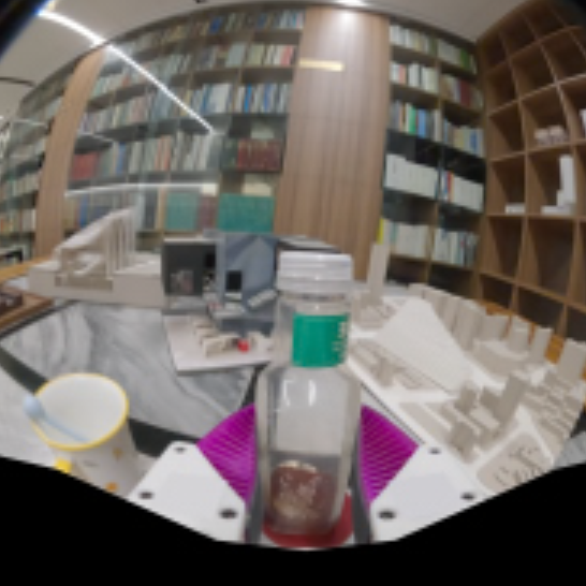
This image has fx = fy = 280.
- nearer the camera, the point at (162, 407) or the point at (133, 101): The point at (162, 407).
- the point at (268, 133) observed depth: 1.9 m.
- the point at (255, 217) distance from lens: 2.0 m.
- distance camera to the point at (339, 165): 1.9 m.
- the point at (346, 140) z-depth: 1.9 m.
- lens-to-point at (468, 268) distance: 2.0 m.
